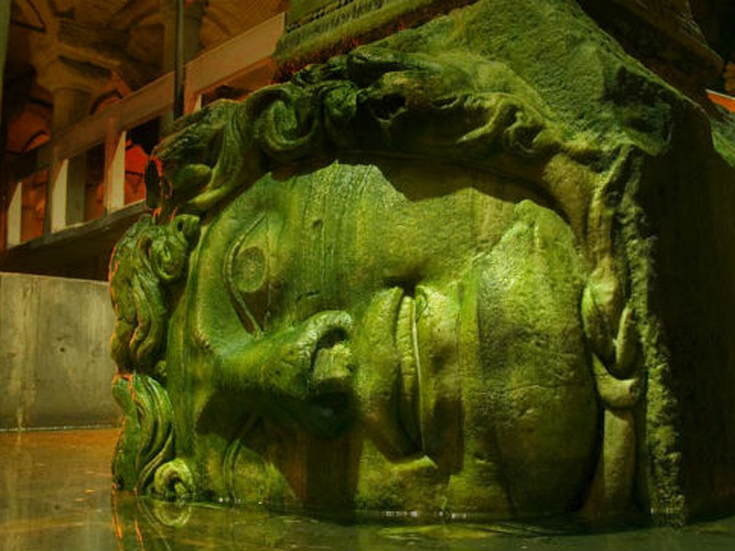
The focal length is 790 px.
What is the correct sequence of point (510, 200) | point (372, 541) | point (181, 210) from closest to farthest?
point (372, 541)
point (510, 200)
point (181, 210)

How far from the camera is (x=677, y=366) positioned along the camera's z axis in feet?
5.55

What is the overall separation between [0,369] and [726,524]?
411 cm

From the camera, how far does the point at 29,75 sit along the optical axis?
1288 centimetres

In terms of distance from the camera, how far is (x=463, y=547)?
1429 millimetres

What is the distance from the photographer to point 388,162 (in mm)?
1913

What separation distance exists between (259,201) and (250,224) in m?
0.07

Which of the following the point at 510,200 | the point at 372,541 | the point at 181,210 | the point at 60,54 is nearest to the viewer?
the point at 372,541

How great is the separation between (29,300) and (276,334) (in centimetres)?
337

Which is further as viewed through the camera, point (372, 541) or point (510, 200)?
point (510, 200)

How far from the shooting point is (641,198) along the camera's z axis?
5.56ft

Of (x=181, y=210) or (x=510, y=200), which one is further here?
(x=181, y=210)

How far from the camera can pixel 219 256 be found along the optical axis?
2.12 metres

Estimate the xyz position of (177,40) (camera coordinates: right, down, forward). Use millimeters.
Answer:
(-889, -1099, 3673)

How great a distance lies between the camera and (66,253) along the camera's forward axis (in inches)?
376

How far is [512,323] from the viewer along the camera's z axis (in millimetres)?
1657

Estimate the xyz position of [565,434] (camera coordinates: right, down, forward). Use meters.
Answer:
(0.40, 0.32, 1.63)

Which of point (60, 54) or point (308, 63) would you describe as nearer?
point (308, 63)

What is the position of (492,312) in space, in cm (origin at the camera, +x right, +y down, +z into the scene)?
(26, 8, 167)

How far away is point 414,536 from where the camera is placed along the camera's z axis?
1514mm

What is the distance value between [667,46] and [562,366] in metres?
1.33

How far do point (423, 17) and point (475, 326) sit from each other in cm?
101

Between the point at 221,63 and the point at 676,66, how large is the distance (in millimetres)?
5090
